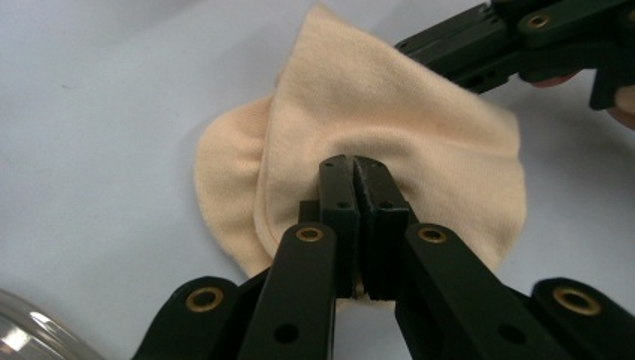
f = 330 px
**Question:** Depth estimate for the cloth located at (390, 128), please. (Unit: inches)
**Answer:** 3.3

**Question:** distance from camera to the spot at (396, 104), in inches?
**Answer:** 3.2

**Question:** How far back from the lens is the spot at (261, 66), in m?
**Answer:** 0.129

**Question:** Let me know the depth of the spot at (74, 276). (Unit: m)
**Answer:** 0.089

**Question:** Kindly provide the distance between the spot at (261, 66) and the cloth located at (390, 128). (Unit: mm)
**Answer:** 69

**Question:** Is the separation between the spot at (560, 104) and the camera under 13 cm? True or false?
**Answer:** false

